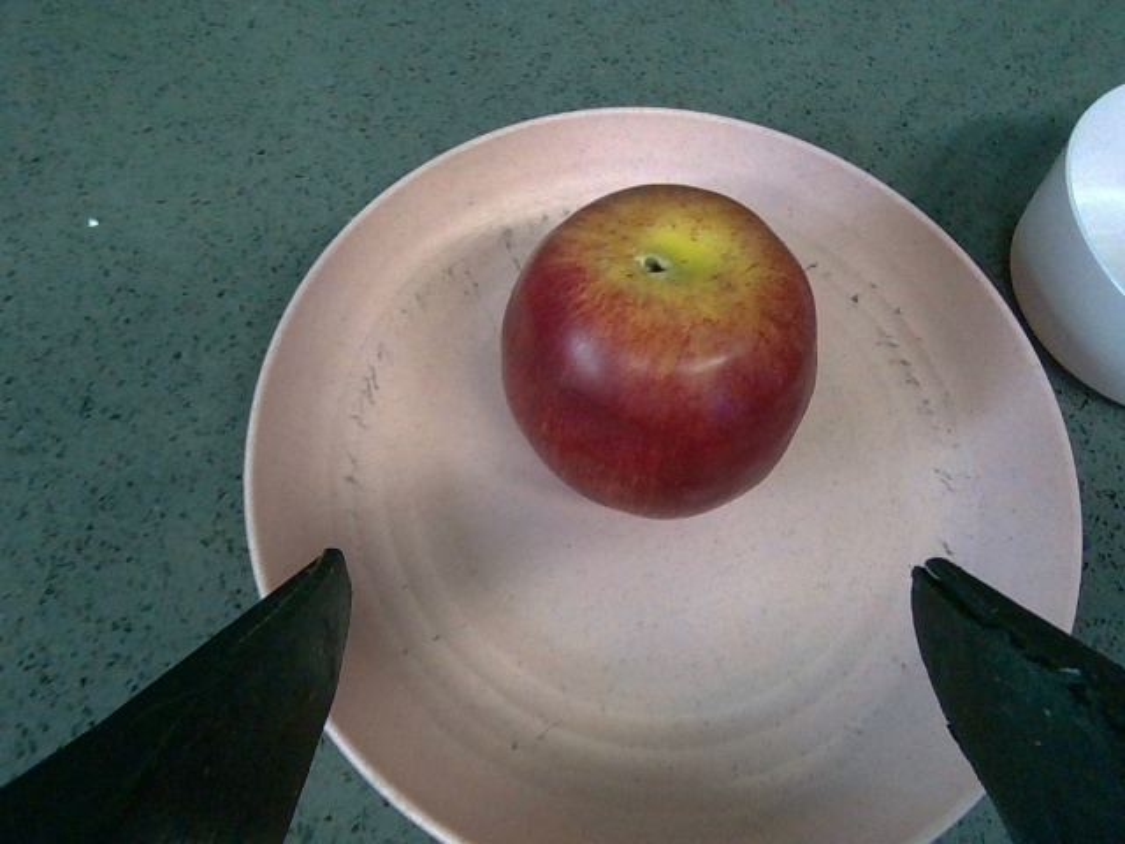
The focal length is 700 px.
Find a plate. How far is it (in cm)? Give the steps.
Location: (572, 669)
Edge pixels: (246, 476), (1074, 476)
Span in the image = 1074 - 246 = 828 px
Physical span ≈ 21.7 cm
Distance from the camera = focal length * physical span / span in the image = 700 * 21.7 / 828 = 18.3 cm
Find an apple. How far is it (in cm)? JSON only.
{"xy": [658, 334], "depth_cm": 14.5}
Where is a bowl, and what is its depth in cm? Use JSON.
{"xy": [1067, 245], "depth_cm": 20.7}
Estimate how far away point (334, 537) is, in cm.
18.6
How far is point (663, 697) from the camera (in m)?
0.18
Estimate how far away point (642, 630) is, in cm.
18.9
